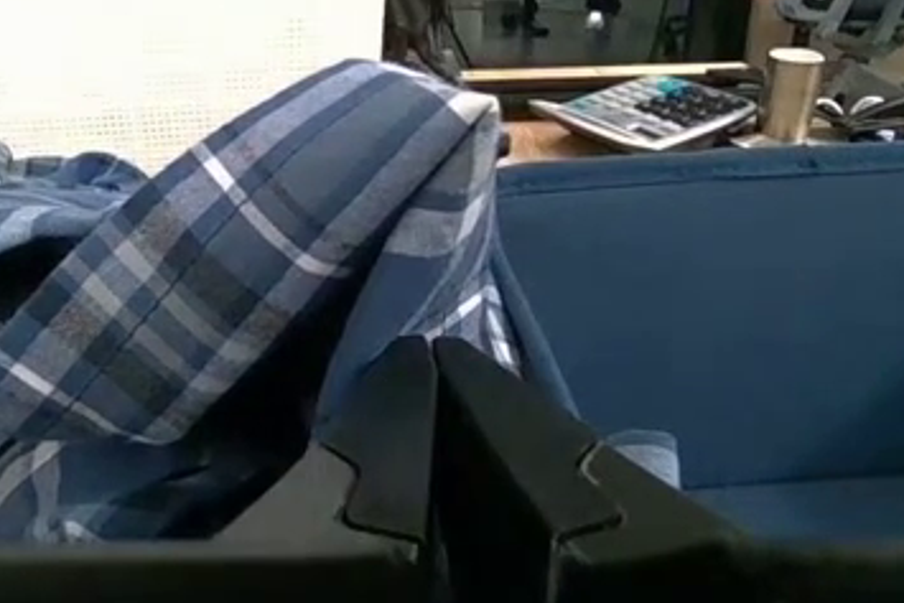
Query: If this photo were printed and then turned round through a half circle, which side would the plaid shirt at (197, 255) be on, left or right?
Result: right
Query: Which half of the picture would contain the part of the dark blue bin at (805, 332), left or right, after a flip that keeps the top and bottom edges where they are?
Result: left
